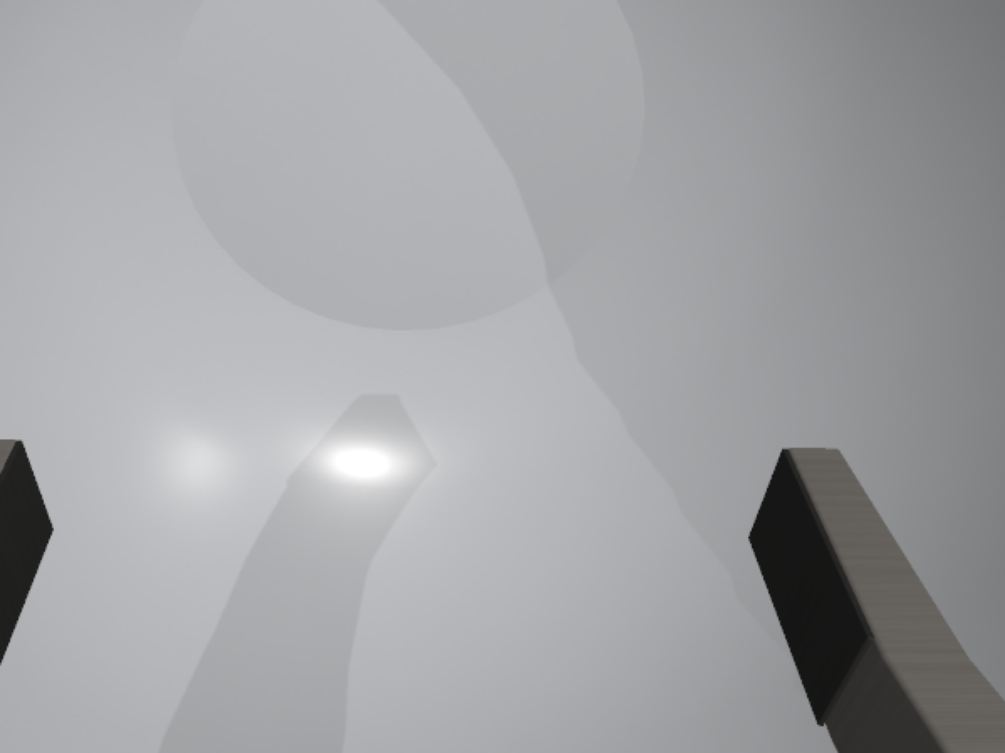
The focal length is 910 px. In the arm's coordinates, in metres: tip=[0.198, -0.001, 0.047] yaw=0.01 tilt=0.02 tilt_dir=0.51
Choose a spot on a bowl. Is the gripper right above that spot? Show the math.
Bowl: pixel (391, 322)
Going straight down, the gripper lands at: (395, 237)
Gap right in the image ~ 0.000 m
Gap up in the image ~ -0.017 m
Image right, in the arm's axes = (cos(yaw), sin(yaw)) = (cos(0.01), sin(0.01)) = (1.000, 0.010)
Image up, in the arm's axes = (-sin(yaw), cos(yaw)) = (-0.010, 1.000)
Move = gap right * image right + gap up * image up = 0.000 * (1.000, 0.010) + (-0.017) * (-0.010, 1.000) = (0.000, -0.017) m
Goal = tip + move = (0.198, -0.001) + (0.000, -0.017) = (0.198, -0.018) m
Distance to move = sqrt(0.000**2 + (-0.017)**2) = 0.017 m
Lined up (within 0.02 m)? 0.017 < 0.02, so yes
